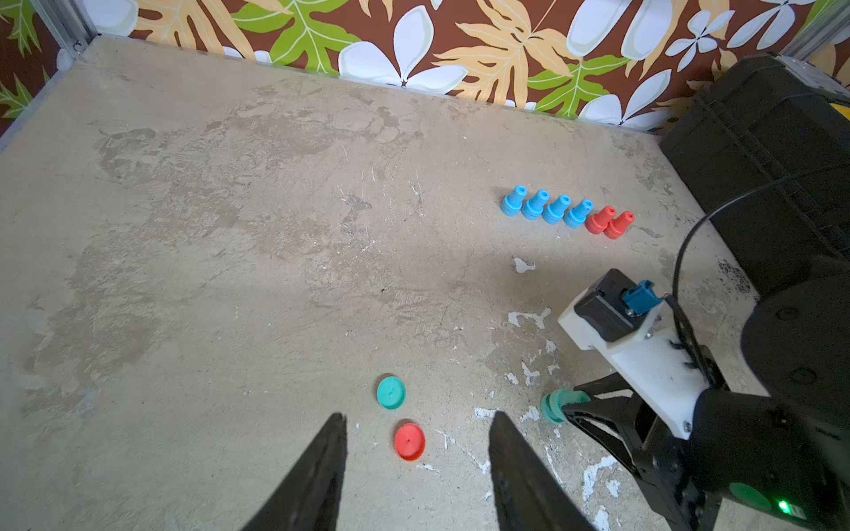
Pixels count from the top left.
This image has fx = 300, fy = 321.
(1) Give the two-axis move, ignoring depth, that centers the gripper on the red cap at (408,441). Use cm.
Solution: Left 1.1 cm / down 15.8 cm.
(2) How much do the fingers need to go left or right to get in line with the held stamp at (554,406) in cm?
Solution: Right 12.7 cm.
(3) Does reaching the teal cap at (391,391) mean moving the hand left or right?
Solution: Left.
(4) How far forward until the jaws are level with the red cap at (408,441) in cm?
Solution: 10.1 cm.
(5) From the fingertips, how far forward (along the gripper axis) is the held stamp at (554,406) in cm?
Solution: 13.2 cm.
